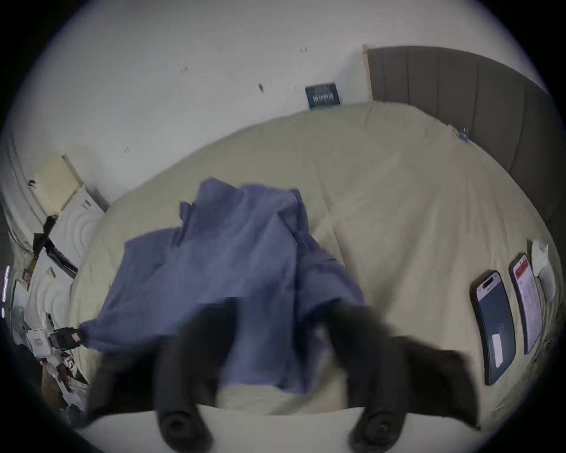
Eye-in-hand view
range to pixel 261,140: 54.4 centimeters
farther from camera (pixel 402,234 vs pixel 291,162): pixel 291,162
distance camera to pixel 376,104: 53.9 centimeters
